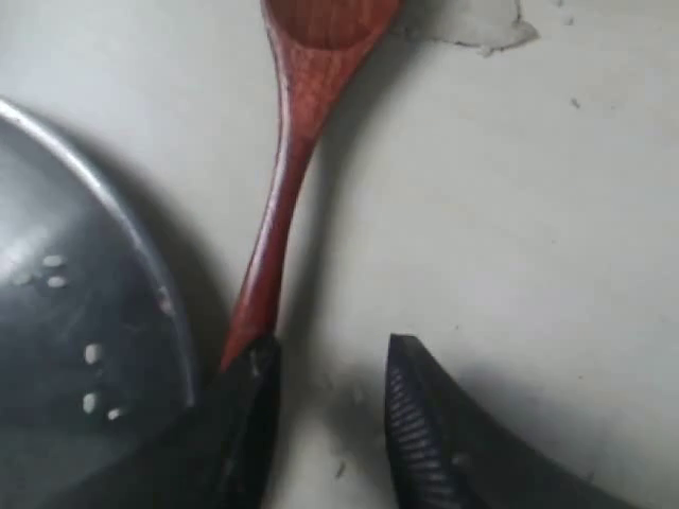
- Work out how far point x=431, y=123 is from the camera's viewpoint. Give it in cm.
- 14 centimetres
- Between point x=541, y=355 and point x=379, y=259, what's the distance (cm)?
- 5 centimetres
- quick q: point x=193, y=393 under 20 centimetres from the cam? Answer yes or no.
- yes
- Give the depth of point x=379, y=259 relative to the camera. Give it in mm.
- 142 millimetres
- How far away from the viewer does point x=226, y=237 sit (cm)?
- 15 centimetres
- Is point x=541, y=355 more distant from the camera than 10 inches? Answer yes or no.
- no
